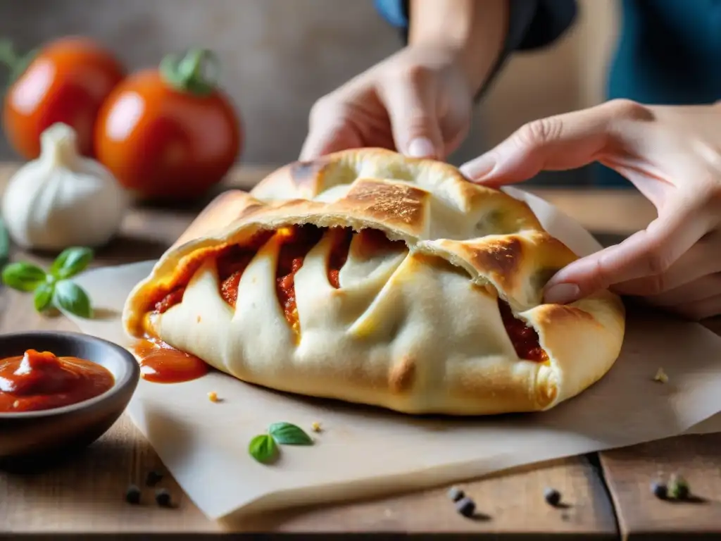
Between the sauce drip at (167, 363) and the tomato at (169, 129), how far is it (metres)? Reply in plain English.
0.278 m or so.
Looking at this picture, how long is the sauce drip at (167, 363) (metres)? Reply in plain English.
Somewhere around 0.033 m.
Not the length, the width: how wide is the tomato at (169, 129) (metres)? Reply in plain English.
I'd say 0.084 m.
